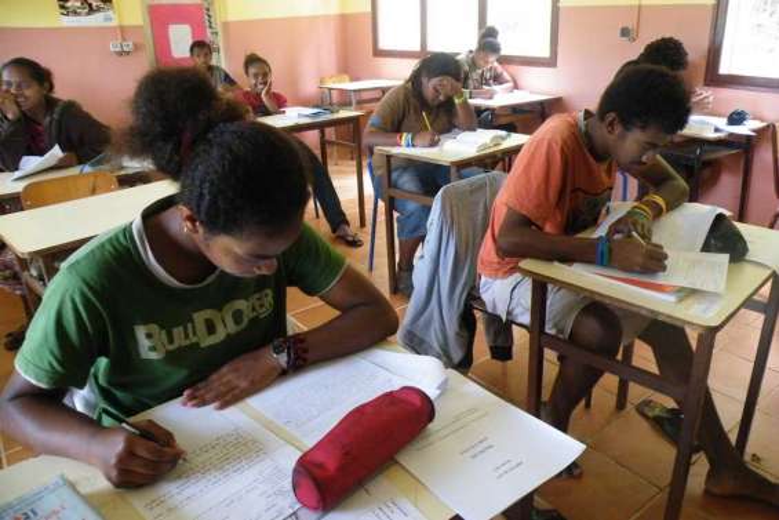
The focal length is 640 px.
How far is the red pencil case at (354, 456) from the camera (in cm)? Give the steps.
Opposite edges: (298, 502), (421, 389)
Actual size: about 21.6 cm
Size in the image = sqrt((421 - 298)^2 + (502 - 389)^2) = 167 px
Depth = focal length * actual size / size in the image = 640 * 21.6 / 167 = 82.8 cm
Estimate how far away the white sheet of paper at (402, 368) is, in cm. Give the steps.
Opposite edges: (365, 352), (439, 395)
Actual size: about 14.6 cm
Size in the image = sqrt((439 - 365)^2 + (395 - 352)^2) = 86 px
Depth = focal length * actual size / size in the image = 640 * 14.6 / 86 = 108.7 cm
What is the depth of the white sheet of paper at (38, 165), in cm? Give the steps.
Opposite edges: (12, 174), (64, 154)
Actual size: about 25.8 cm
Size in the image = sqrt((64 - 12)^2 + (174 - 154)^2) = 56 px
Depth = focal length * actual size / size in the image = 640 * 25.8 / 56 = 294.9 cm
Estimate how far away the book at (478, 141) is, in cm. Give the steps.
Opposite edges: (439, 144), (509, 135)
Actual size: about 34.0 cm
Size in the image = sqrt((509 - 439)^2 + (144 - 135)^2) = 71 px
Depth = focal length * actual size / size in the image = 640 * 34.0 / 71 = 306.5 cm
